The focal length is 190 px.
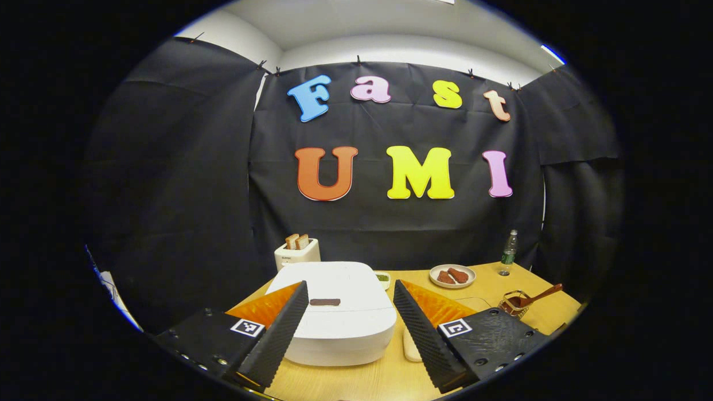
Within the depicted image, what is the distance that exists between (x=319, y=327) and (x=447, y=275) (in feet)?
1.941

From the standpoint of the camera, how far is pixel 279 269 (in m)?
0.540

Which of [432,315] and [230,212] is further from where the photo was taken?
[230,212]

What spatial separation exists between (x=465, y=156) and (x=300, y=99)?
944 millimetres

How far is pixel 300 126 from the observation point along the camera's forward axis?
846mm

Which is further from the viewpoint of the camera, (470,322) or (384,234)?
(384,234)

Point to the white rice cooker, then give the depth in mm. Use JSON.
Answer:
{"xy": [336, 316], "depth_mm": 211}

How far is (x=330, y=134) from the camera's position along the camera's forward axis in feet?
2.780

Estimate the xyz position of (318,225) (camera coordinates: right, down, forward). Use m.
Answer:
(-0.177, 0.130, 0.836)

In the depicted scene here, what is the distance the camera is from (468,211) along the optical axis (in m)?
0.779

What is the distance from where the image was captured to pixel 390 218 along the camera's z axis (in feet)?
2.735

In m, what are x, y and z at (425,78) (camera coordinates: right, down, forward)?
(0.406, -0.825, 0.804)

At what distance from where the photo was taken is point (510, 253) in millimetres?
483

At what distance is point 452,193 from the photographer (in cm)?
80.4

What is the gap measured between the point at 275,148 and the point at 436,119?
0.848 m

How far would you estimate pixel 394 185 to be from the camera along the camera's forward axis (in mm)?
832

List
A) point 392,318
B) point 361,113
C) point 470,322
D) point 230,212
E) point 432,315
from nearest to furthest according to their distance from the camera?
point 470,322 → point 432,315 → point 392,318 → point 230,212 → point 361,113

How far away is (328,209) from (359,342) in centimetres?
70.3
